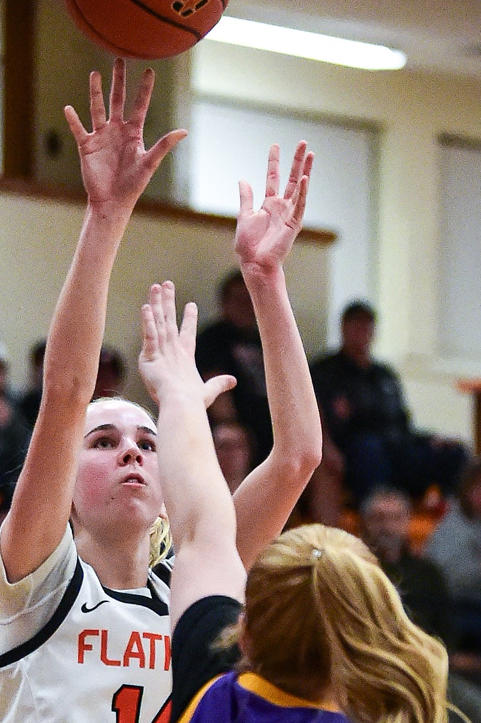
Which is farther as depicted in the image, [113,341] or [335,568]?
[113,341]

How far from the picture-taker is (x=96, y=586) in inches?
229

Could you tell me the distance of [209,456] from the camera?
16.1ft

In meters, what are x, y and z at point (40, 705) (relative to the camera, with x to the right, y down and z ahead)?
(-0.32, 0.56, 5.58)

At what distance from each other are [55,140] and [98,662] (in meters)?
15.5

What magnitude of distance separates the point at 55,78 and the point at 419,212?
204 inches

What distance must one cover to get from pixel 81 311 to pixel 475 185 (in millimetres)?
21029

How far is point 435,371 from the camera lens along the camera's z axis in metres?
25.4

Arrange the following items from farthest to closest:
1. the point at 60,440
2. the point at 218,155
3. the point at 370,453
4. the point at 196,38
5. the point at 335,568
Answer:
1. the point at 218,155
2. the point at 370,453
3. the point at 196,38
4. the point at 60,440
5. the point at 335,568

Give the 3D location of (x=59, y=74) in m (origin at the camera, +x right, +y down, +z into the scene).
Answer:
(-1.11, -1.76, 21.08)

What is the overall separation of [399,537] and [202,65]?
9289 mm

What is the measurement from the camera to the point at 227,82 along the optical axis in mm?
24428

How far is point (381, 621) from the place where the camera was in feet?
13.6

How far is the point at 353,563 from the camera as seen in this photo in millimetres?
4209

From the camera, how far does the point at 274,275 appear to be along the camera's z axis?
19.3 ft

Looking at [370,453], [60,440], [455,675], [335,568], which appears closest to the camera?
[335,568]

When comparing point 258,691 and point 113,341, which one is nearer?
point 258,691

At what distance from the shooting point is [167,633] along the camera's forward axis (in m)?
5.80

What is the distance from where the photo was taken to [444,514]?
18.8m

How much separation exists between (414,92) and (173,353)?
67.9 feet

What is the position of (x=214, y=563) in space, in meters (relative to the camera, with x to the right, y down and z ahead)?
(-0.03, 0.27, 4.61)

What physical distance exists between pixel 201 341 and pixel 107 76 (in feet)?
13.7

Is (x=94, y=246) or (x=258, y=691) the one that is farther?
(x=94, y=246)
